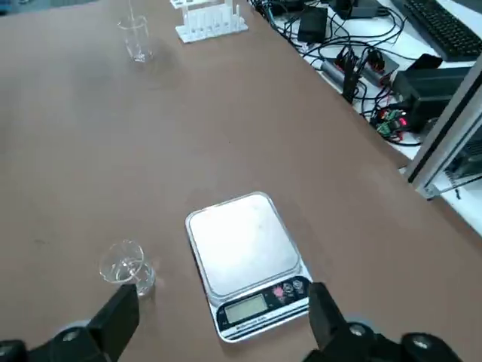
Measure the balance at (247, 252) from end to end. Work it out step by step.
Physical size ≈ 19.7 cm
Opposite edges: (230, 200), (271, 327)
Apparent size = √((271 − 230)² + (327 − 200)²) = 133 px
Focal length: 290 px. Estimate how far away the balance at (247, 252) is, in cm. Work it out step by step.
Distance = focal length × physical size / apparent size = 290 × 19.7 / 133 = 43.0 cm
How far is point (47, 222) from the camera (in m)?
0.509
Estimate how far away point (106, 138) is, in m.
0.641
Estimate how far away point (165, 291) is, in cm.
43.1
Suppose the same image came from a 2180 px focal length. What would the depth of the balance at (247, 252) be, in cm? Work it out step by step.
Distance = focal length × physical size / apparent size = 2180 × 19.7 / 133 = 322.9 cm
